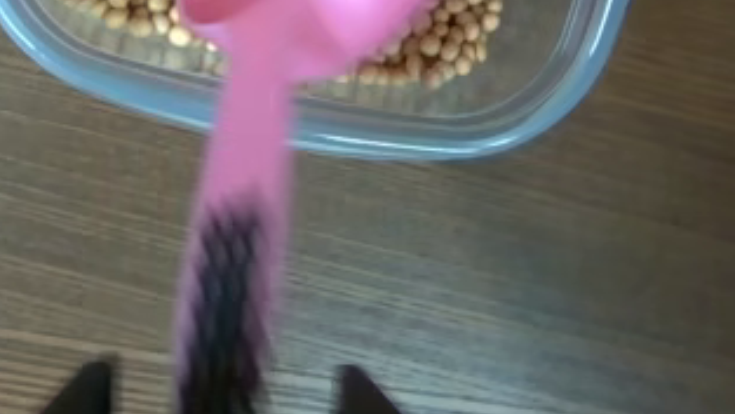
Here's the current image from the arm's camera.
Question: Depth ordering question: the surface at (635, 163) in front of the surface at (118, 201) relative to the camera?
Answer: No

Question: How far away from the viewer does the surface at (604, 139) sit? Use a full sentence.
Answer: The camera depth at the surface at (604, 139) is 296 millimeters.

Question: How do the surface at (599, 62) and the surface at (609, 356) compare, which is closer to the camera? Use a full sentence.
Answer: Depth-wise, of the surface at (599, 62) and the surface at (609, 356), the nearer is the surface at (599, 62).

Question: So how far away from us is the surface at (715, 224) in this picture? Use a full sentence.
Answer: Along the camera's viewing axis, the surface at (715, 224) is 320 millimeters out.

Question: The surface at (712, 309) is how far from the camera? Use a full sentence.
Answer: The distance from the camera to the surface at (712, 309) is 332 millimeters.

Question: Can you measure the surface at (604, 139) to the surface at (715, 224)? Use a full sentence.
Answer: The surface at (715, 224) lies at a distance from the surface at (604, 139) of about 60 millimeters.

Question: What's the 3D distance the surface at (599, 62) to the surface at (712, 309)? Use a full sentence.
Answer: The estimated distance from the surface at (712, 309) to the surface at (599, 62) is 169 millimeters.

